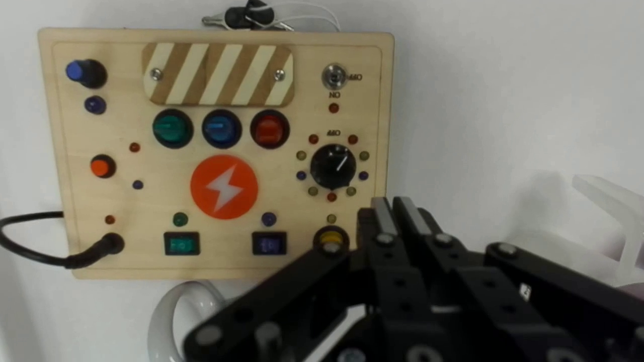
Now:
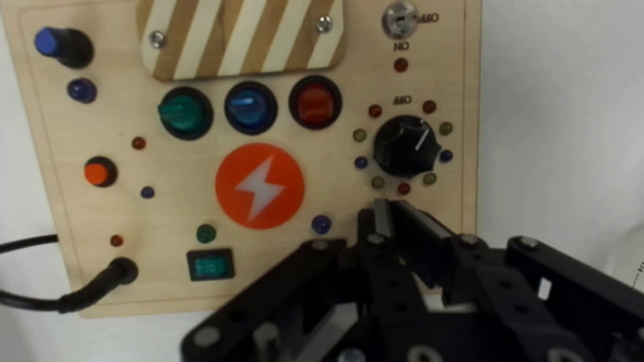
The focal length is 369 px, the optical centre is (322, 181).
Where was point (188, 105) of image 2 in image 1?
[175, 123]
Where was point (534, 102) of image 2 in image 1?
[436, 141]
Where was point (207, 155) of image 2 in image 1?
[185, 160]
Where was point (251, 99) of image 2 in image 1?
[222, 123]
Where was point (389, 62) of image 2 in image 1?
[325, 105]
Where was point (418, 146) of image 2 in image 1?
[338, 167]
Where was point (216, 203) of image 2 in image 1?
[190, 197]
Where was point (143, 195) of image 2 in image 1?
[134, 186]
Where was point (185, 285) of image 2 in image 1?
[160, 258]
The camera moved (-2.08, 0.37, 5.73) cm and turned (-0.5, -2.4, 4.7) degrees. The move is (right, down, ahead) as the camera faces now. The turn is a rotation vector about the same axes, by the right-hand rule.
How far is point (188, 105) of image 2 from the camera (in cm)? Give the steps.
Match in image 1: (175, 123)
Lens distortion: small
Corrected for the turn = (175, 123) rotated by (0.5, 2.4, -4.7) degrees = (188, 132)
Shift in y = 132 - 105 = 27 px
Pixels from centre = 132 - 181 = -49 px
Depth = (focal length * move down - pixels from centre * move ahead) / shift = (369 * 0.37 - (-49) * 5.73) / 27 = (136.53 - (-280.77)) / 27 = 417.3 / 27 = 15.5 cm
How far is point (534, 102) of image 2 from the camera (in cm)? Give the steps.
Match in image 1: (436, 141)
Lens distortion: small
Corrected for the turn = (436, 141) rotated by (0.5, 2.4, -4.7) degrees = (449, 127)
Shift in x = 449 - 534 = -85 px
Pixels from centre = 449 - 322 = 127 px
Depth = (focal length * move right - pixels from centre * move ahead) / shift = (369 * (-2.08) - 127 * 5.73) / (-85) = (-767.52 - 727.71) / (-85) = -1495.23 / (-85) = 17.6 cm
